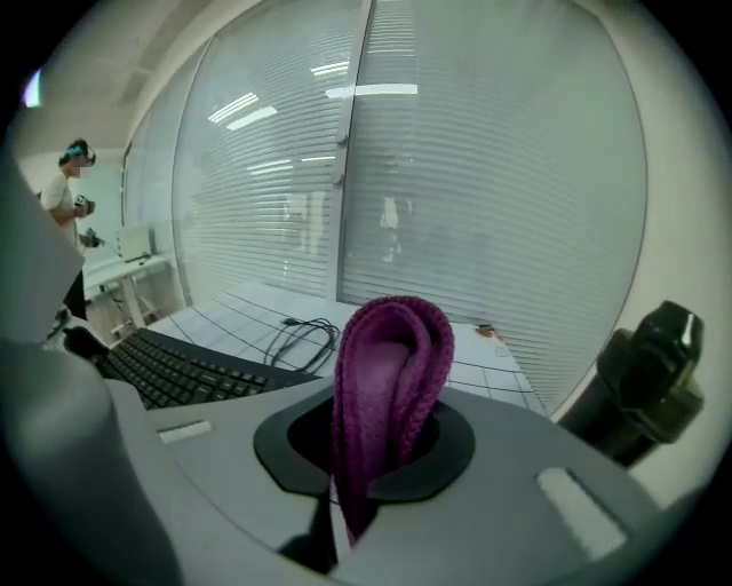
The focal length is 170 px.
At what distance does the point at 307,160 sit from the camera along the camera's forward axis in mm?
409

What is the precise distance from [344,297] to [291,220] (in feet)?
0.945

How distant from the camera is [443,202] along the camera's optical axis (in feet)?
1.198

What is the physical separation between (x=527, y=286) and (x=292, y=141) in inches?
30.84

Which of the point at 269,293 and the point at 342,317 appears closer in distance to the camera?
the point at 342,317

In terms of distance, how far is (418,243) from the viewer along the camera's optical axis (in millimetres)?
417

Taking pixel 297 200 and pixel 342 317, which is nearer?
pixel 342 317

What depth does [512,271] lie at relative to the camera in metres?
0.365

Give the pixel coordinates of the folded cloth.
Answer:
(383, 378)

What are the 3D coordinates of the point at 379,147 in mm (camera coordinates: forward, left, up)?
(356, -30, 354)

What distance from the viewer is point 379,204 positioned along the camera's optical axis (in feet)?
1.340

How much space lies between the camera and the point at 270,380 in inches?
7.53

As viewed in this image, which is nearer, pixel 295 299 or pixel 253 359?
pixel 253 359

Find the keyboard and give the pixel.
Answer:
[172,369]

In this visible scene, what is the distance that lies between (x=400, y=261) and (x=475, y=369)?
0.991 ft

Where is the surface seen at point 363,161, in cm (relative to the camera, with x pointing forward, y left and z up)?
(37.9, 1.0, 32.4)

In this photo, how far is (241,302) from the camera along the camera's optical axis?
1.350 feet

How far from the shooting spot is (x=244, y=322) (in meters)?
0.336

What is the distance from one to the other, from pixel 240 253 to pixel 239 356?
0.501 meters
